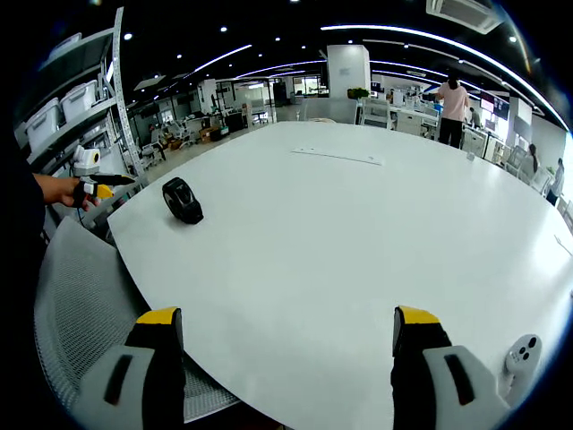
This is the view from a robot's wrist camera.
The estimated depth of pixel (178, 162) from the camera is 3.15m.
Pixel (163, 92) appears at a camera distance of 4.00m.
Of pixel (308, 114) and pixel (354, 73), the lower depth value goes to pixel (308, 114).
